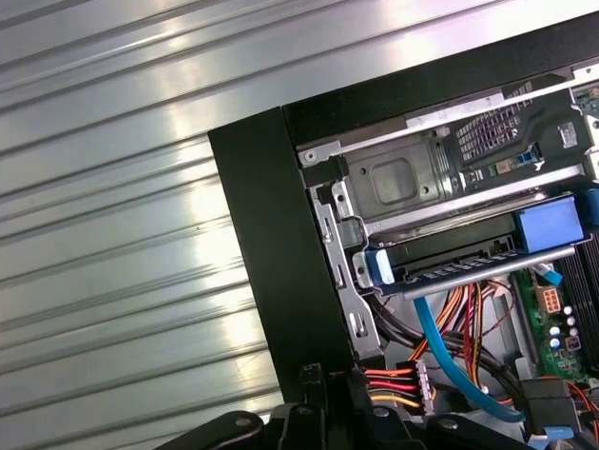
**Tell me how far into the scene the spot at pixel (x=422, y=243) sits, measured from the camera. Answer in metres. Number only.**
0.186

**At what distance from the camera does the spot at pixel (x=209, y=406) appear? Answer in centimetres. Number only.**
34.9

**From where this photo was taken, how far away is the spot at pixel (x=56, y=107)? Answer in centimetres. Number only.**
36.0

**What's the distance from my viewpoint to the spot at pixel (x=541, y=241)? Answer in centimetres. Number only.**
18.0

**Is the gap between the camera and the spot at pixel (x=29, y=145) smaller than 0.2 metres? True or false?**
False.

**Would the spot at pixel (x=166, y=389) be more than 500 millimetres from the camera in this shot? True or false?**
False.

